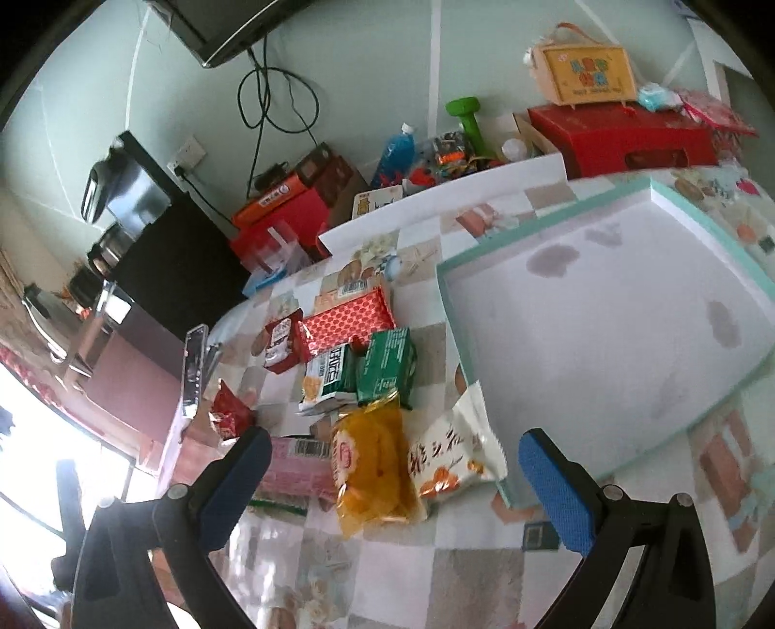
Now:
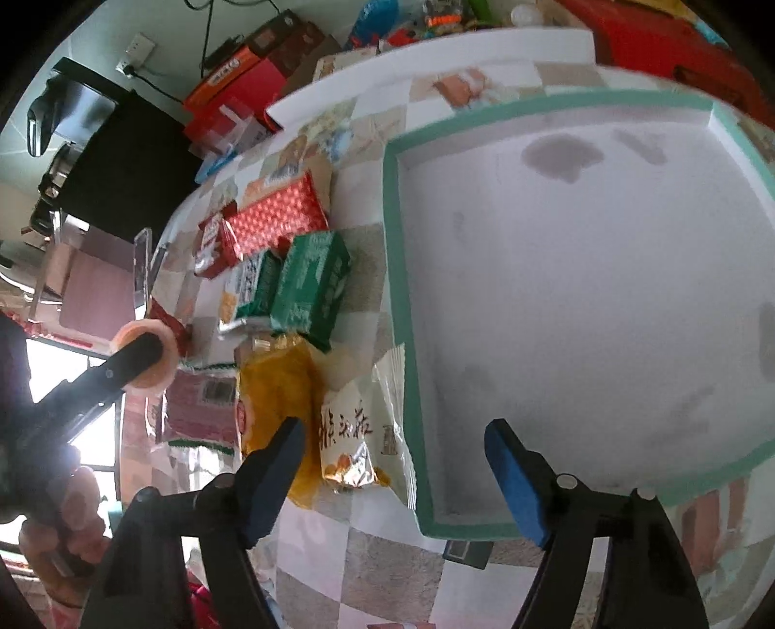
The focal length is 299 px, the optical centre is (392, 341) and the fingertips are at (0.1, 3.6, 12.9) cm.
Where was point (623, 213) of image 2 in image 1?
[598, 287]
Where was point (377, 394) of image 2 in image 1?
[461, 419]
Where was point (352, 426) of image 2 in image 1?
[445, 445]
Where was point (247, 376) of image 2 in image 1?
[349, 424]
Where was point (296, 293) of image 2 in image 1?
[381, 371]
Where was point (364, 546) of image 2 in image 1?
[450, 560]
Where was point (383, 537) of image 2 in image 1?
[465, 548]
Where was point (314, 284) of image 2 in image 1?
[396, 363]
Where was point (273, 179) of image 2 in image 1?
[346, 291]
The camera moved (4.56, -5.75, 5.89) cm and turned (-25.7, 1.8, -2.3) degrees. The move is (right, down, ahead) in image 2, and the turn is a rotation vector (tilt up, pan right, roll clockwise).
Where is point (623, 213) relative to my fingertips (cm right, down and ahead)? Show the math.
Match in image 1: (598, 287)
Lens distortion: too large to triangulate
Depth by eye ~ 12.1 cm
Right of the camera ~ 13.3 cm
Down from the camera ~ -7.4 cm
From the fingertips = (right, down, depth) - fingertips = (13.3, -7.4, 12.1) - (0.1, 3.6, 12.9) = (13.2, -11.0, -0.8) cm
Would the fingertips close on that exact spot? no
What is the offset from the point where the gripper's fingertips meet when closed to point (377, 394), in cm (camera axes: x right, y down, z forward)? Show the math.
Match in image 1: (461, 419)
Lens distortion: small
Corrected for the turn = (461, 419) rotated by (25.7, -1.8, 2.3) degrees = (450, 285)
Shift in y = 285 - 394 = -109 px
Pixels from centre = 285 - 341 = -56 px
Depth = (focal length * move down - pixels from centre * move ahead) / shift = (299 * (-5.75) - (-56) * 5.89) / (-109) = (-1719.25 - (-329.84)) / (-109) = -1389.41 / (-109) = 12.7 cm
Right of the camera = (x - centre x) * depth / focal length = (377 - 392) * 12.7 / 299 = -0.6 cm
Down from the camera = (y - centre y) * depth / focal length = (394 - 341) * 12.7 / 299 = 2.3 cm
From the fingertips = (right, down, depth) - fingertips = (-0.6, 2.3, 12.7) - (0.1, 3.6, 12.9) = (-0.7, -1.3, -0.2) cm
Would the fingertips close on that exact spot? maybe
